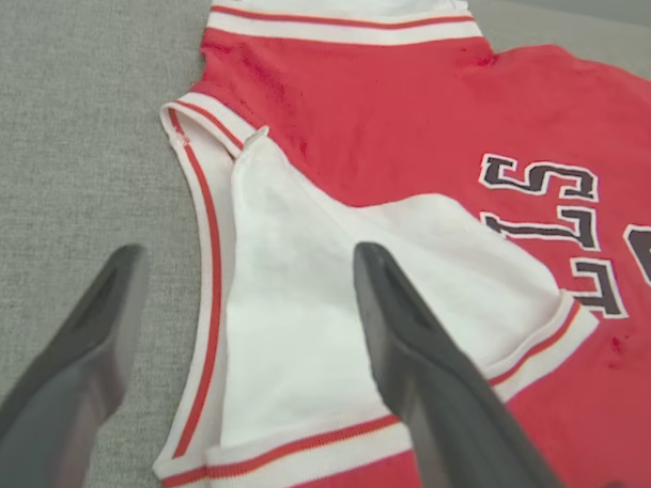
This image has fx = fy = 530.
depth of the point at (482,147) 28.4cm
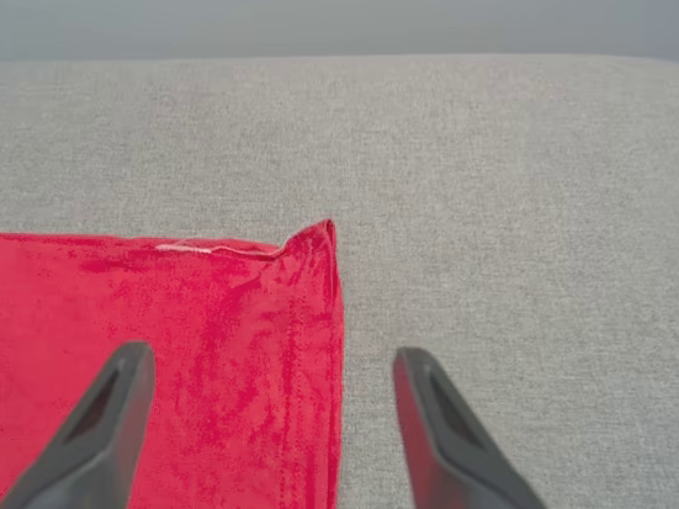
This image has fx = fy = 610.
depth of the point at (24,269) 26.8cm
